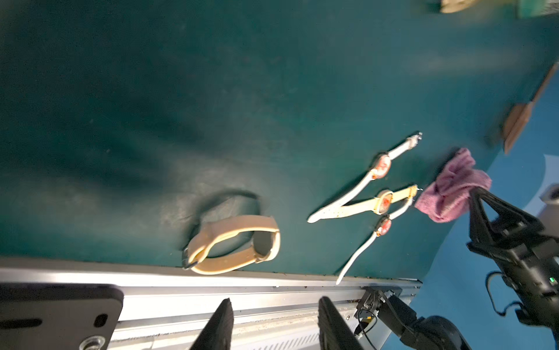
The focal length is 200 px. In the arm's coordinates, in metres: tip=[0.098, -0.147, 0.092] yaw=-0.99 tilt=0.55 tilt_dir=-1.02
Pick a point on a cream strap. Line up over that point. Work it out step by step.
Cream strap: at (218, 231)
Spot straight below the gripper: (234, 233)
Error right in the image: about -0.009 m
Error up in the image: about 0.004 m
Image right, in the arm's axes = (cos(yaw), sin(yaw)) = (cos(-0.99), sin(-0.99)) = (0.549, -0.836)
Image up, in the arm's axes = (-sin(yaw), cos(yaw)) = (0.836, 0.549)
Move = error right * image right + error up * image up = -0.009 * (0.549, -0.836) + 0.004 * (0.836, 0.549) = (-0.002, 0.010) m
Goal = tip + move = (0.098, -0.147) + (-0.002, 0.010) = (0.096, -0.137) m
Distance to move = sqrt((-0.002)^2 + 0.010^2) = 0.010 m
Already lined up (within 0.02 m)? 0.010 < 0.02, so yes
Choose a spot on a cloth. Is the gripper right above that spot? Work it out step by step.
Cloth: at (443, 201)
Spot straight below the gripper: (234, 233)
Error right in the image: about 0.364 m
Error up in the image: about -0.085 m, after correcting for the viewing angle (in raw pixels, the point is above the landing spot)
Image right, in the arm's axes = (cos(yaw), sin(yaw)) = (cos(-0.99), sin(-0.99)) = (0.549, -0.836)
Image up, in the arm's axes = (-sin(yaw), cos(yaw)) = (0.836, 0.549)
Move = error right * image right + error up * image up = 0.364 * (0.549, -0.836) + (-0.085) * (0.836, 0.549) = (0.129, -0.351) m
Goal = tip + move = (0.098, -0.147) + (0.129, -0.351) = (0.227, -0.498) m
Distance to move = sqrt(0.129^2 + (-0.351)^2) = 0.374 m
Lined up (within 0.02 m)? 0.374 >= 0.02, so no
